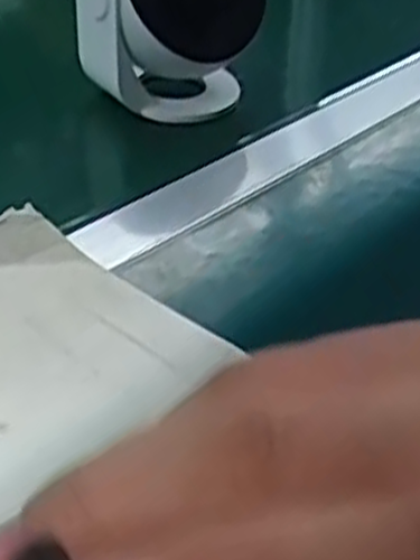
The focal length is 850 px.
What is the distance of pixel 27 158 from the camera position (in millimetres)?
551

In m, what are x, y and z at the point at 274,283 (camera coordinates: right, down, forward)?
(0.035, 0.002, 0.465)

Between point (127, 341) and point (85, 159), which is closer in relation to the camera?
point (127, 341)

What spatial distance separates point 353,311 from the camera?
0.465 m

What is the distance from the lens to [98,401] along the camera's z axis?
1.240 feet

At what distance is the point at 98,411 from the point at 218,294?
104 millimetres

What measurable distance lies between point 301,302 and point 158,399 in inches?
4.49

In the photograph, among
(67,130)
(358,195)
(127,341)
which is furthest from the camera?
(67,130)

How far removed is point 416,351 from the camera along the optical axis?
0.140 meters

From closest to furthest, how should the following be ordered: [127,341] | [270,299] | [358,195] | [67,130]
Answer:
[127,341] → [270,299] → [358,195] → [67,130]

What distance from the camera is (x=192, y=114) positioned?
0.610 metres

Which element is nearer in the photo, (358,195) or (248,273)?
(248,273)

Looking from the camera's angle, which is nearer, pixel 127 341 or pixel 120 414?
pixel 120 414

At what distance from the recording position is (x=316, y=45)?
54.88 inches

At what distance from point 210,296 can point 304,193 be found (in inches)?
4.75

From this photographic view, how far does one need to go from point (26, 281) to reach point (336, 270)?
16.9cm

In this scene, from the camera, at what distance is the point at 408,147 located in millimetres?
588

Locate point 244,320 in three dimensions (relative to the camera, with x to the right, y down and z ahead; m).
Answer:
(0.017, 0.021, 0.431)

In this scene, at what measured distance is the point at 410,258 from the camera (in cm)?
50.7

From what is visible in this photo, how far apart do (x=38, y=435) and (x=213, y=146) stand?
329 mm

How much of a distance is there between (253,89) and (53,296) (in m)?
1.112

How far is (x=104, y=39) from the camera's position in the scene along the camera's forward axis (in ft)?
1.890

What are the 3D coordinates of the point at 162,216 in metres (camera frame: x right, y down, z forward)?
(-0.035, -0.047, 0.681)
